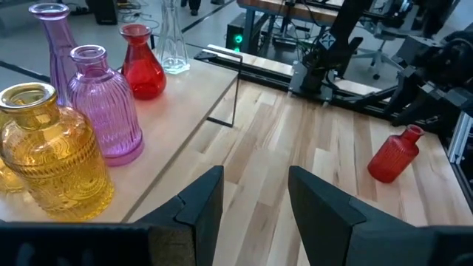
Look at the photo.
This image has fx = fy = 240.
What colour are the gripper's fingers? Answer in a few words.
Black
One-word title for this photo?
Vases
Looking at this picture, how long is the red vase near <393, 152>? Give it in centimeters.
13.1 centimeters
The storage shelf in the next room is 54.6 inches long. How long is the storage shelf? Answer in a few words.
54.6 inches
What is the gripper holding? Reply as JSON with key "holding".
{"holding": null}
